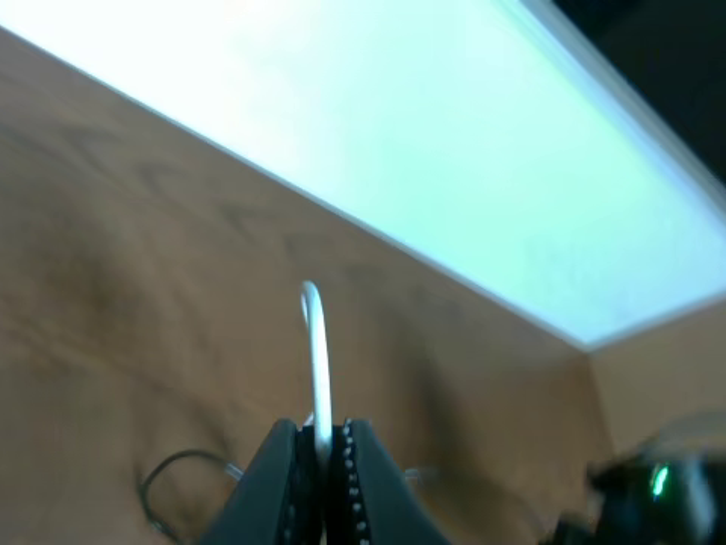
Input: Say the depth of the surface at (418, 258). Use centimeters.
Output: Approximately 83.9cm
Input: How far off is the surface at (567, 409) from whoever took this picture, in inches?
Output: Approximately 39.4in
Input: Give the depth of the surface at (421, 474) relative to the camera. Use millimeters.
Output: Approximately 649mm
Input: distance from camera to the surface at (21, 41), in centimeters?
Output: Approximately 52.8cm
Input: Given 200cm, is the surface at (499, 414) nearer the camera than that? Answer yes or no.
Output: Yes
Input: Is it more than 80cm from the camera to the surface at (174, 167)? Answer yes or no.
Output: No
